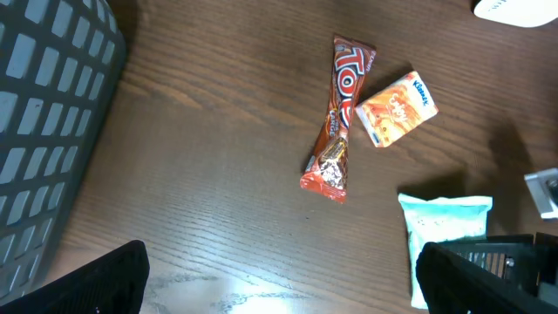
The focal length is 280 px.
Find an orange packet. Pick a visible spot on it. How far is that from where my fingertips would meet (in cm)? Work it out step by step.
Where the fingertips would meet: at (278, 257), depth ≈ 9.5 cm
Orange packet: at (392, 112), depth ≈ 29.7 cm
Forward = object depth − fingertip depth = 29.7 − 9.5 = 20.2 cm
Right of the fingertips ≈ 11.8 cm
Down from the fingertips ≈ -8.1 cm
Distance = √(forward² + right² + down²) = √(20.2² + 11.8² + (-8.1)²) = 24.8 cm
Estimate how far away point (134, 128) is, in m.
0.316
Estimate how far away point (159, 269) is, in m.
0.319
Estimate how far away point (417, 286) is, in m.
0.330
